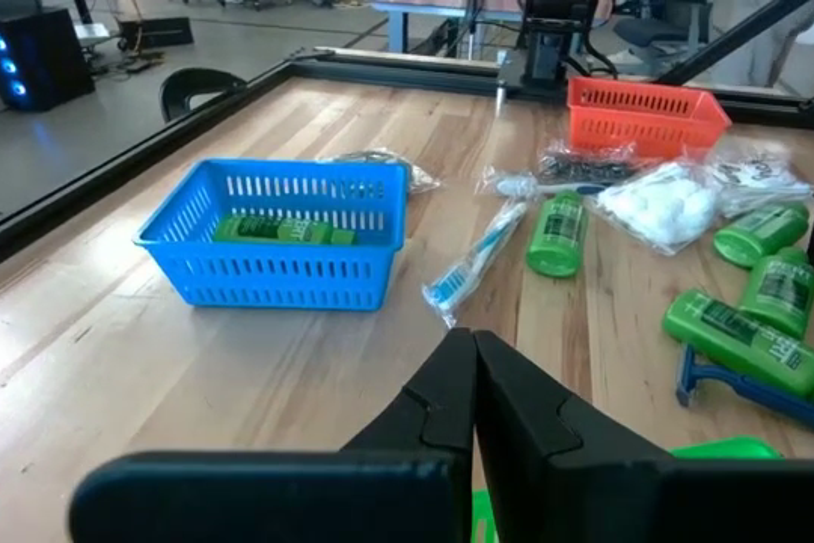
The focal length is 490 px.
(1) Is the bagged toothbrush at pixel (448, 291) farther from the camera than the white packet at pixel (662, 205), or is it the other way around? Reply in plain English.
Solution: The white packet is further away.
(2) Looking at the white packet at pixel (662, 205), how wide is it? Reply in plain English.
Solution: Around 8.1cm across.
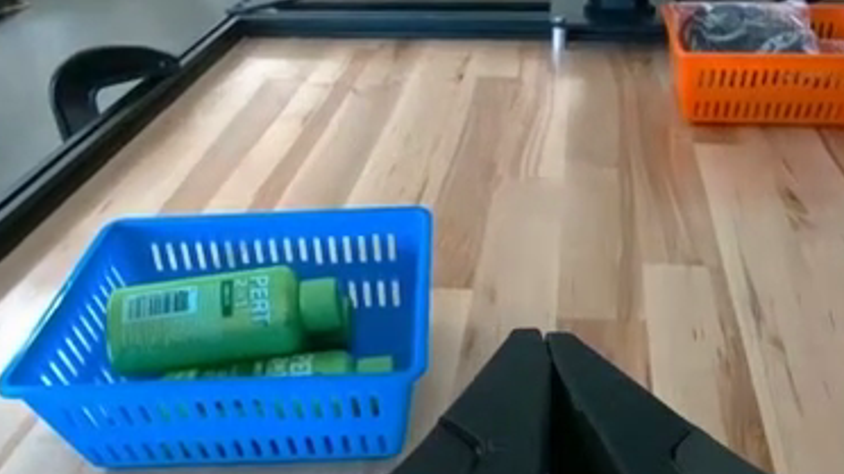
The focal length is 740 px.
(3) Is the blue basket at pixel (139, 422) farther from the camera than the orange basket at pixel (738, 87), or is it the other way around? Reply in plain English.
Solution: The orange basket is further away.
(4) Looking at the green Pert bottle at pixel (218, 320), how wide is it? Reply in plain English.
Solution: Around 3.7cm across.
